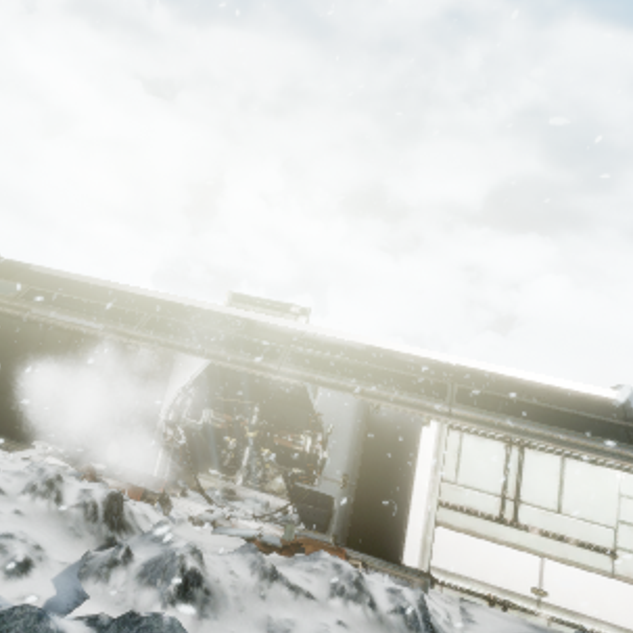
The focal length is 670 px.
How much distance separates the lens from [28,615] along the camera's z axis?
7593 mm

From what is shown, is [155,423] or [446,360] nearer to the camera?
[155,423]

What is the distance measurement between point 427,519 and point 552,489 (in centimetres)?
231

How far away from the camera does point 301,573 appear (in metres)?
10.8

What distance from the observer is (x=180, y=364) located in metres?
14.7

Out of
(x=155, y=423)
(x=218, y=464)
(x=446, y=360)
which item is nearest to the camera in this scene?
(x=155, y=423)

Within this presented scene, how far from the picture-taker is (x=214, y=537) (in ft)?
42.0

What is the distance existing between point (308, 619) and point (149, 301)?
10372mm

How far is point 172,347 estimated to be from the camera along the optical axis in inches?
615

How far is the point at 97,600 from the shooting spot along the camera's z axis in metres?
9.27

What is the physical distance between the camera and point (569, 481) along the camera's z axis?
1396 centimetres

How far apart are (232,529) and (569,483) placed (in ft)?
20.3

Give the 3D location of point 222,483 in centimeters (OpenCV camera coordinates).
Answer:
(-302, 482, 2099)

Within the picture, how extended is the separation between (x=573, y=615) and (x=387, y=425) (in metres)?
4.16

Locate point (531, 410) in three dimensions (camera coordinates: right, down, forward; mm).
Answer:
(5289, 2205, 19364)

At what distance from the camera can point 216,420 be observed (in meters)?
23.4

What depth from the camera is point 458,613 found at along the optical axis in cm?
1301

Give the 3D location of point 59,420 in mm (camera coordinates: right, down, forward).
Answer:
(-5925, 2351, 15126)

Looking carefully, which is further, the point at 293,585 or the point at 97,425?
the point at 97,425

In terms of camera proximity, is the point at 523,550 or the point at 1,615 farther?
the point at 523,550

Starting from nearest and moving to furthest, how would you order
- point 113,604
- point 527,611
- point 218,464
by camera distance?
point 113,604 < point 527,611 < point 218,464

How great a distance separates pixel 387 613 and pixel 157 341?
7.71m

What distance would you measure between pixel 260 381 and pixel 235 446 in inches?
82.5
